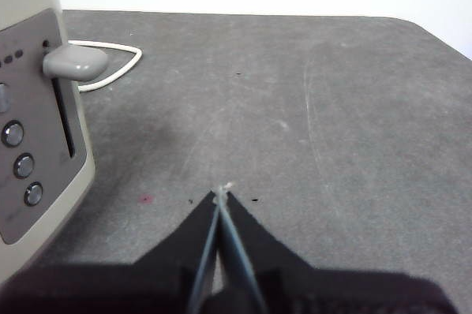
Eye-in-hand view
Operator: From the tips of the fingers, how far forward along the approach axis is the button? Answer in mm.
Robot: 52 mm.
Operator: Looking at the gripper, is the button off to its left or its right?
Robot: Left.
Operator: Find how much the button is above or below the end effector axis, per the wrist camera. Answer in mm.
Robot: Up 5 mm.
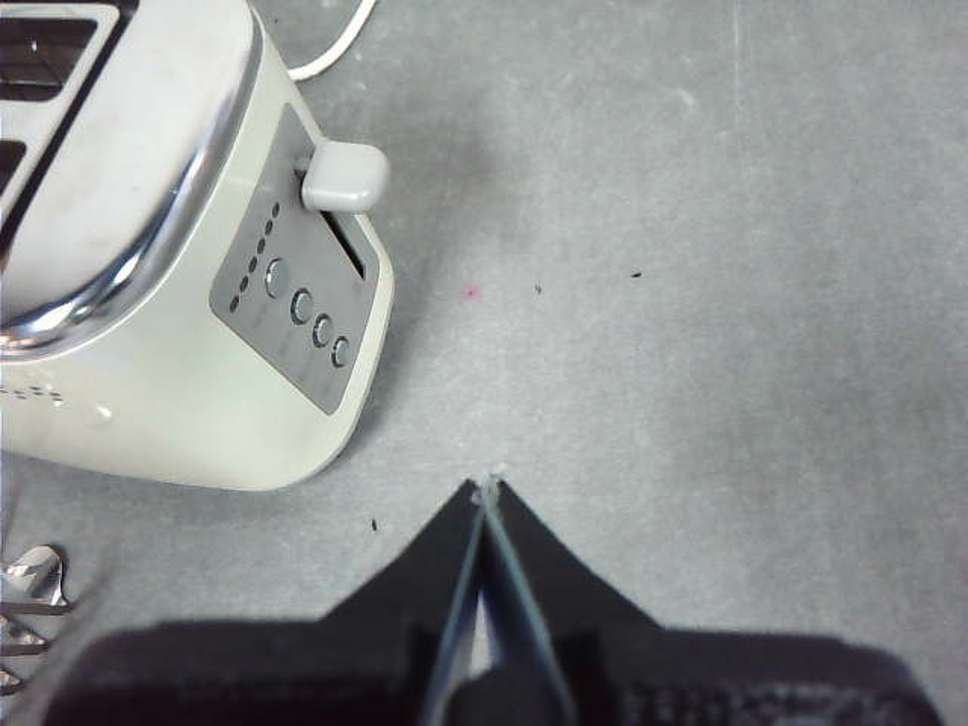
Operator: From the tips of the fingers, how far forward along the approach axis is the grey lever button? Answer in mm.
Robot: 137 mm.
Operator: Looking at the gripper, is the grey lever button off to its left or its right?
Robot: Left.
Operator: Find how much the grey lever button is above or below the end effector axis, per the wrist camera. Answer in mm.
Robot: Up 45 mm.
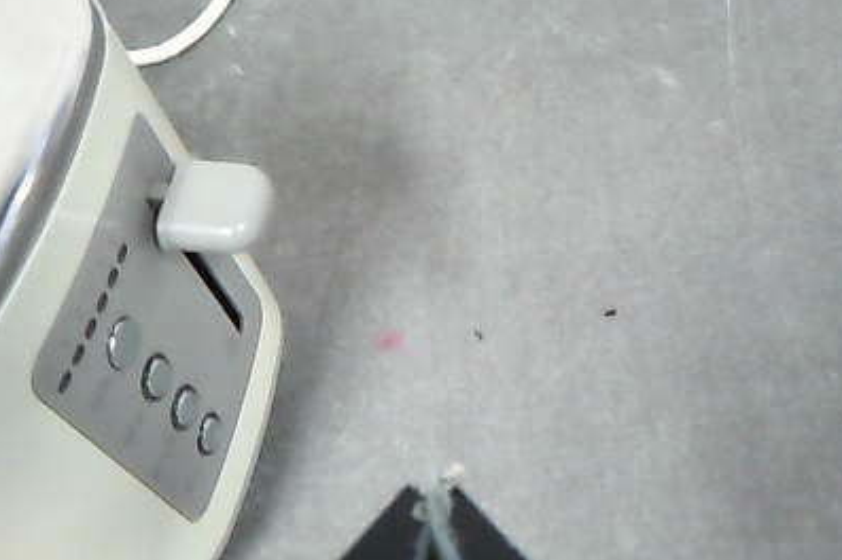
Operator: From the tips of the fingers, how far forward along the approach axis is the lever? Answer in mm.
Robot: 138 mm.
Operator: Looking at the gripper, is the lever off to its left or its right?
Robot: Left.
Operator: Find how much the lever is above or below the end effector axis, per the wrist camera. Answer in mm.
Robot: Up 7 mm.
